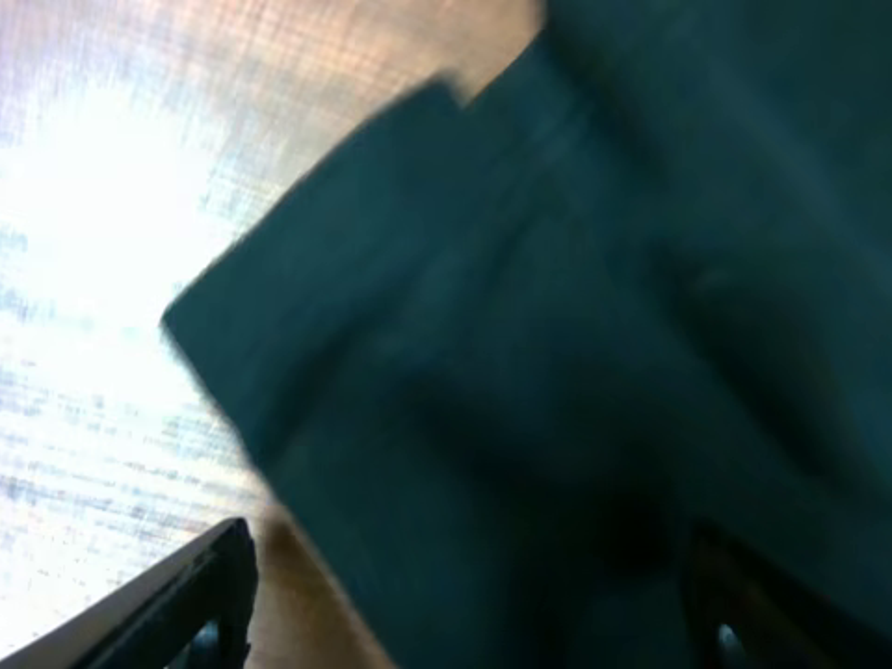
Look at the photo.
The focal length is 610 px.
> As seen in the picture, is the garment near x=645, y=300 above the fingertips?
Yes.
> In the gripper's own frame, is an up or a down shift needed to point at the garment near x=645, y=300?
In the gripper's frame, pointing straight at the garment near x=645, y=300 requires the gripper to move up.
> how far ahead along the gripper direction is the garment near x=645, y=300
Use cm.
The approach-axis offset between the TCP and the garment is 3.4 centimetres.
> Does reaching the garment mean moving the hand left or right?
To bring the tool in line with the garment, nudge it right.
